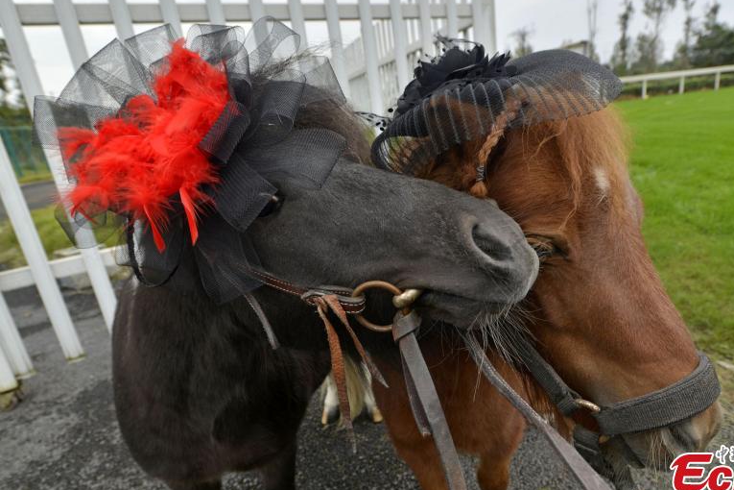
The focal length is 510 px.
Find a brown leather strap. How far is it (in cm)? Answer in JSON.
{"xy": [337, 368], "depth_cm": 57.2}
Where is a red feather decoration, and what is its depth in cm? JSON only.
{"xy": [150, 147], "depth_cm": 53.9}
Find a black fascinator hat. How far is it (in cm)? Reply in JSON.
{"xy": [189, 144], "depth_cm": 53.0}
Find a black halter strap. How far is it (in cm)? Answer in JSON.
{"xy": [634, 407], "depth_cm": 58.1}
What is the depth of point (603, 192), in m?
0.590
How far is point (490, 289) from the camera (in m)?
0.509
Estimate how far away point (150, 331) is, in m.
0.763
